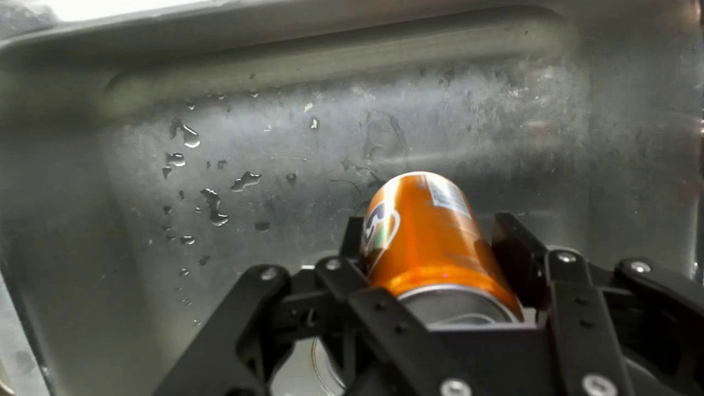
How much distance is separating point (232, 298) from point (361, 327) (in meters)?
0.036

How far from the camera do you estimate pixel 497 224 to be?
162 millimetres

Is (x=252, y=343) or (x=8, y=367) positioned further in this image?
(x=8, y=367)

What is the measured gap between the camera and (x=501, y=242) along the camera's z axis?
15.8 centimetres

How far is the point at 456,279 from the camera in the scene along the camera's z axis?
0.410 feet

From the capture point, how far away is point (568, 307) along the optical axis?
0.312 feet

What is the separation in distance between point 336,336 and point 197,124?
21.8cm

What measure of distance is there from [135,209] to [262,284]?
0.790 feet

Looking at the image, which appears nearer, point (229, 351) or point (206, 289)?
point (229, 351)

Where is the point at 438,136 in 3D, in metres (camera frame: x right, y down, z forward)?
(0.058, -0.043, 0.280)

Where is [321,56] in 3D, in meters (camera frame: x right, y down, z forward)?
(-0.022, -0.095, 0.270)

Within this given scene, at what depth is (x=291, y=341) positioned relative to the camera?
0.119 metres

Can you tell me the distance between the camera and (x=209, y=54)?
271 millimetres

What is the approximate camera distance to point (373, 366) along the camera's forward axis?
87mm

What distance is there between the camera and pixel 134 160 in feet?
0.967

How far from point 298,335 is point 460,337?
0.048m

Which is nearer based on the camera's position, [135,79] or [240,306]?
[240,306]
